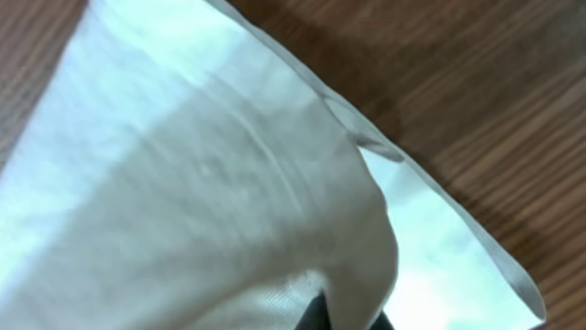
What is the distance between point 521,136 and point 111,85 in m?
0.143

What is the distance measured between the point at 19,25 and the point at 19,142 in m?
0.043

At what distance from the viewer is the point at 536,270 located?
184 millimetres

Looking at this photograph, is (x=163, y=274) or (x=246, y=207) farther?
(x=163, y=274)

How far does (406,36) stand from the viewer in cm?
15.4

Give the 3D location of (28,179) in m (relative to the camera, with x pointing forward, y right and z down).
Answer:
(0.191, -0.097, 0.005)

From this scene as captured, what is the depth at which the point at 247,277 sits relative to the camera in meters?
0.179

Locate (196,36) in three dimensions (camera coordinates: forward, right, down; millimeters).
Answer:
(153, -30, -40)

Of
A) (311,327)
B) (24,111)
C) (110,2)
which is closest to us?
(311,327)

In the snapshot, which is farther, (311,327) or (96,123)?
(96,123)

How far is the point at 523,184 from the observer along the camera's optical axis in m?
0.170

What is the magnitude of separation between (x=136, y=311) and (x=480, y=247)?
13.5cm

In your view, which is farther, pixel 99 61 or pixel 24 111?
pixel 24 111

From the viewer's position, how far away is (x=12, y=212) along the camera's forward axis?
0.198 m

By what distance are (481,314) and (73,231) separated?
0.159m

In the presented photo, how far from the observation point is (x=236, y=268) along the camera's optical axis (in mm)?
180

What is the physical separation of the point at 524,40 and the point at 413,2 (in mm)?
39

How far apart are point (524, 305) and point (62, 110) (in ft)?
0.597

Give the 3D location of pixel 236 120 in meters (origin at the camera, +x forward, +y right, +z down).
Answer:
(0.160, -0.018, -0.015)

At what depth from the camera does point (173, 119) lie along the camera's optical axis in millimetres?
167

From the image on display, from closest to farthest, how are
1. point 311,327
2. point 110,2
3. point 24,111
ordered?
1. point 311,327
2. point 110,2
3. point 24,111

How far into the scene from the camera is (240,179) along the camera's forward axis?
166mm

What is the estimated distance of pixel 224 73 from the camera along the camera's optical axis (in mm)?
156
